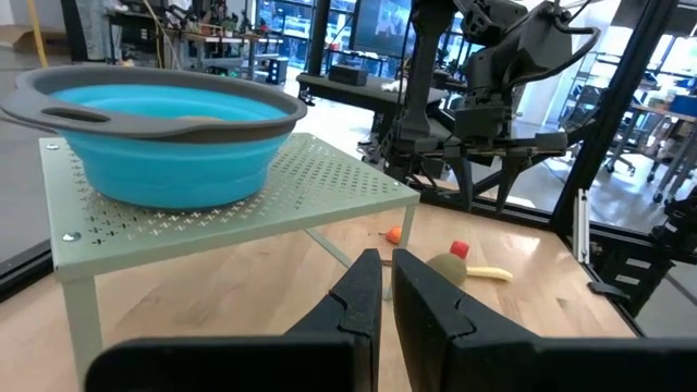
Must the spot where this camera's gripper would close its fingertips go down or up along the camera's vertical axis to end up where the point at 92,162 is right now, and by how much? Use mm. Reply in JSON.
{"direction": "up", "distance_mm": 43}

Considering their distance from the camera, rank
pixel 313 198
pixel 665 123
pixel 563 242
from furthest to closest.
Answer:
pixel 665 123
pixel 563 242
pixel 313 198

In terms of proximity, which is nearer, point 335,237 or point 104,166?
point 104,166

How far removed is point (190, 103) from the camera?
1.171 ft

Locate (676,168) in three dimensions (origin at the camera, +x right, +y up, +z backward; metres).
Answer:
(3.367, 0.322, -3.607)

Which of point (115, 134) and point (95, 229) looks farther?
point (95, 229)

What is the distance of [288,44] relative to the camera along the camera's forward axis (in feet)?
15.310

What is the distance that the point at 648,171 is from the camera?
13.703 feet

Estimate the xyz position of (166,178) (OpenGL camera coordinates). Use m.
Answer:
(-0.122, 0.014, -0.231)

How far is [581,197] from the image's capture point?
2.281ft

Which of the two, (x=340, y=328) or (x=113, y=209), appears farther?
(x=113, y=209)

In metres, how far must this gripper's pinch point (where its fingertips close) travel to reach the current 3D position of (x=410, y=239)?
0.507

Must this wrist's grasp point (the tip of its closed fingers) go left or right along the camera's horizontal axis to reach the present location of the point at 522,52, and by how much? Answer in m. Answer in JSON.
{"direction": "right", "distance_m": 0.171}

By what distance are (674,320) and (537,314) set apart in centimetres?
232.0

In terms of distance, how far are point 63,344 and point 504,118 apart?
49.9 centimetres

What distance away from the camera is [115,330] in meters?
0.338

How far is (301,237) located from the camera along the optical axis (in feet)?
1.791

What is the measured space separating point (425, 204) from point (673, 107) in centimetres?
471.1

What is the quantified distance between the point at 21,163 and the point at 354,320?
3249mm

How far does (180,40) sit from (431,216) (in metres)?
4.437

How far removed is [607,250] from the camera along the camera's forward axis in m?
0.732

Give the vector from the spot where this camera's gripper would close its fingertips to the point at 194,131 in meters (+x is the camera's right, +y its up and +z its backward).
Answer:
(-0.101, 0.059, -0.095)

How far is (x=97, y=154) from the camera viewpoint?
213 millimetres

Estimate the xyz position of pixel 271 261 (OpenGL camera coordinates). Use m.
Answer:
(-0.108, -0.085, -0.478)

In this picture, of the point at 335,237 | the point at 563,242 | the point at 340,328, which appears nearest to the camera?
the point at 340,328

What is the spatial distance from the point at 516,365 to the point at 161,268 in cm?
46.7

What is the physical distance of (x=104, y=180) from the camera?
0.770 feet
